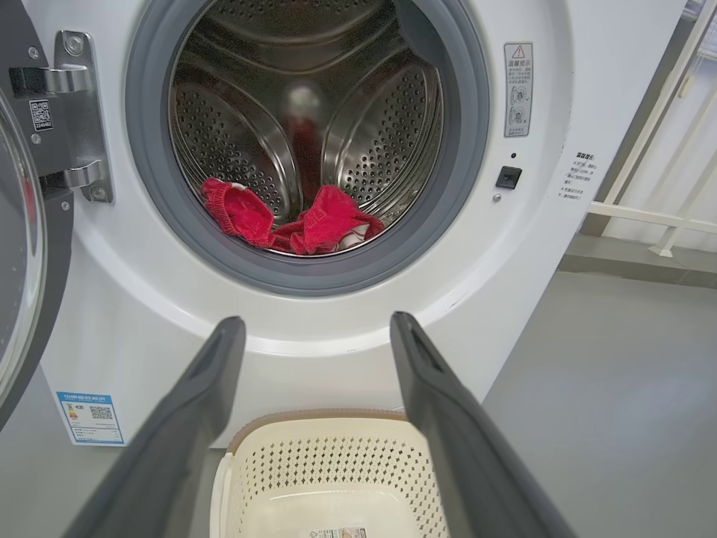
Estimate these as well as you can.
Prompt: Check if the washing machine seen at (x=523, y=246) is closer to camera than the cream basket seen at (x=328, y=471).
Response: yes

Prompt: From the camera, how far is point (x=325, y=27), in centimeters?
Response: about 50.4 cm

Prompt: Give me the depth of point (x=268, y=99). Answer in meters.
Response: about 0.582 m

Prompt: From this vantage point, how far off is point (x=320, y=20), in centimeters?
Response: about 49.8 cm

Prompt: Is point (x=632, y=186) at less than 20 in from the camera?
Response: no

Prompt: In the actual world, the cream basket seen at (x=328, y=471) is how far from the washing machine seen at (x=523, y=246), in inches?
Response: about 14.9 in

